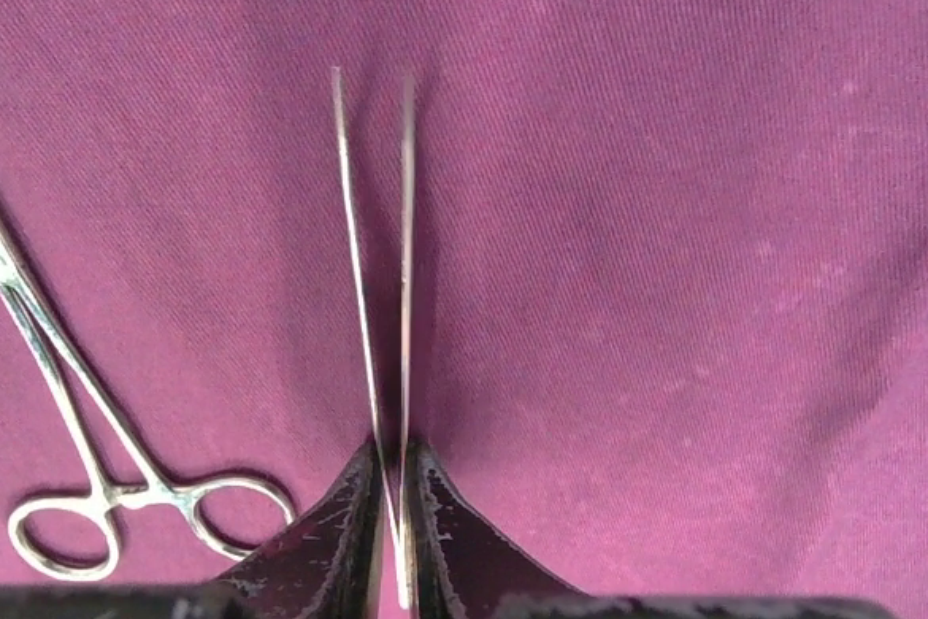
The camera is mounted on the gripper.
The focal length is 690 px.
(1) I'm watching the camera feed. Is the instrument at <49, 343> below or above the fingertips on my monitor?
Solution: Above.
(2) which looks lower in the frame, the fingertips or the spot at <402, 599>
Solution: The spot at <402, 599>.
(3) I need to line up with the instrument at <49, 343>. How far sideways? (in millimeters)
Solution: Left by 64 mm.
